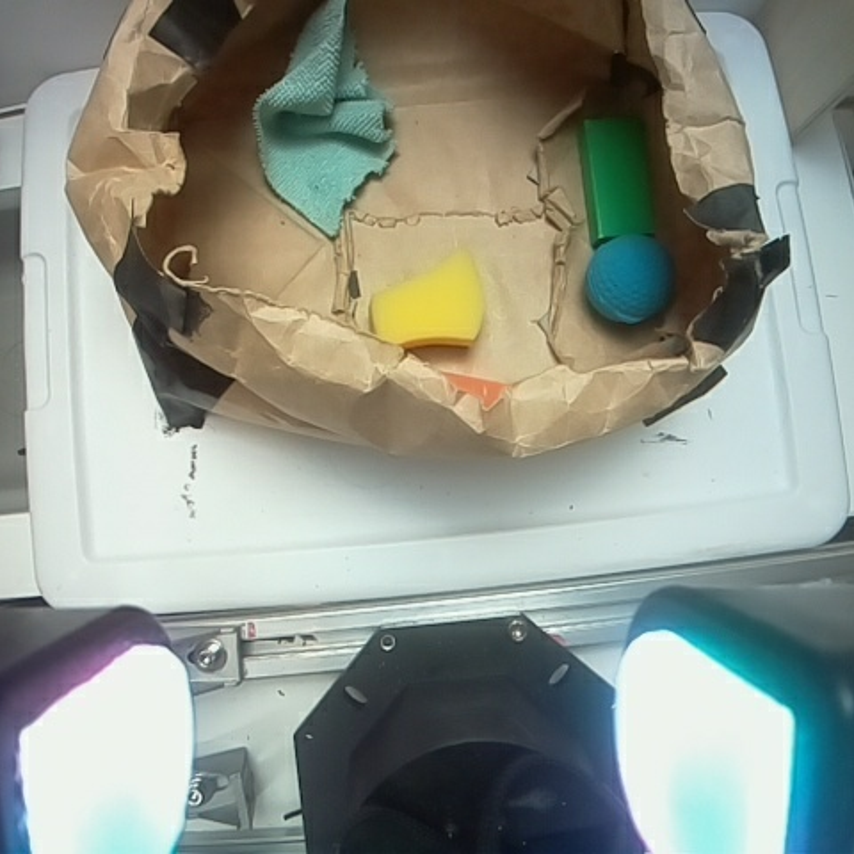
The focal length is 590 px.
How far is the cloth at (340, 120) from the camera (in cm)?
28.2
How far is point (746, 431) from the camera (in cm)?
29.7
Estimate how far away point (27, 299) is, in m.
0.317
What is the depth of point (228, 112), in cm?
30.7
